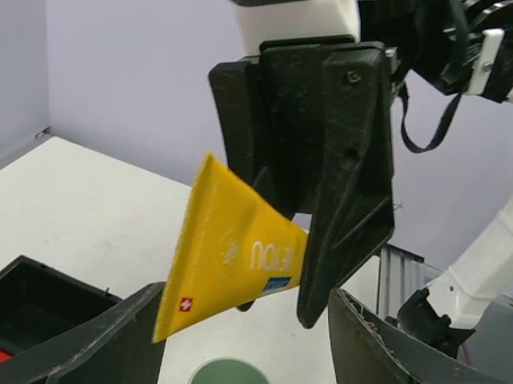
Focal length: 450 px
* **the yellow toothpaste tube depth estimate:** 125 millimetres
